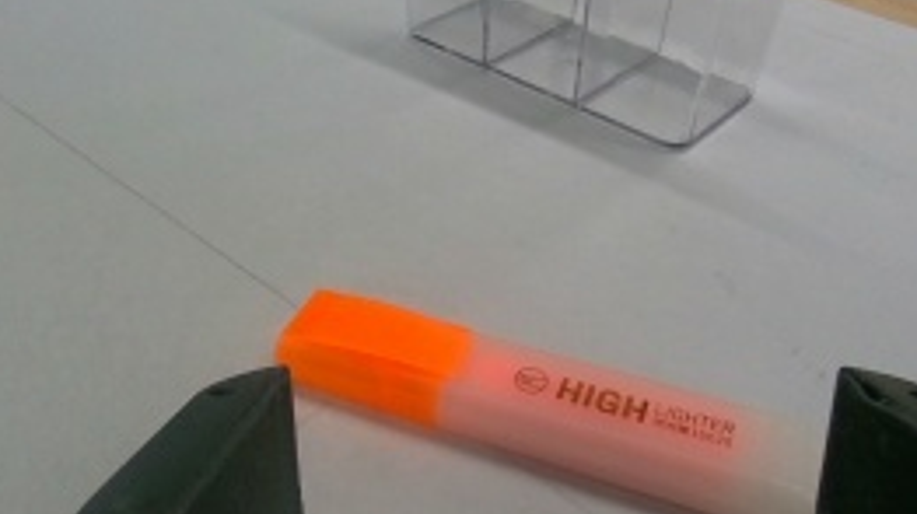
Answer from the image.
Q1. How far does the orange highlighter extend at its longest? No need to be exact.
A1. 11 centimeters

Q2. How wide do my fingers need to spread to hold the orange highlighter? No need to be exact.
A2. 2 centimeters

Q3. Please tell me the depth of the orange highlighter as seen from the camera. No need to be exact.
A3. 16 centimeters

